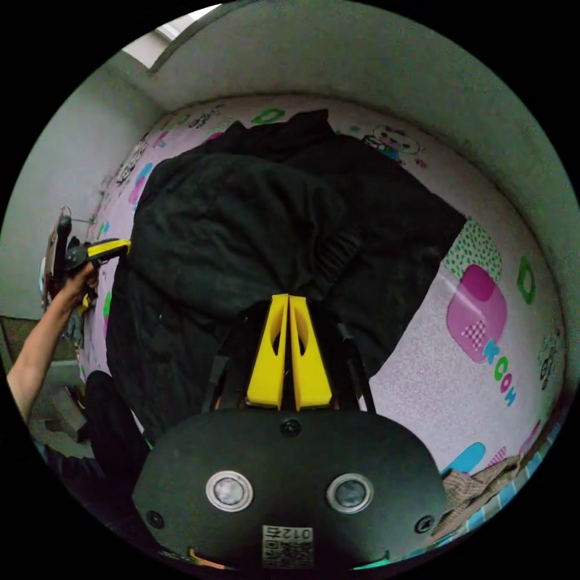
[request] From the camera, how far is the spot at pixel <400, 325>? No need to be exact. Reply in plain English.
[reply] The depth is 147 millimeters.
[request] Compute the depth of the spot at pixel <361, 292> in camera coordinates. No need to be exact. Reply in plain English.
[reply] Looks like 150 millimeters.
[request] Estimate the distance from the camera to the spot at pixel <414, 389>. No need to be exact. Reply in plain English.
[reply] 170 millimeters or so.
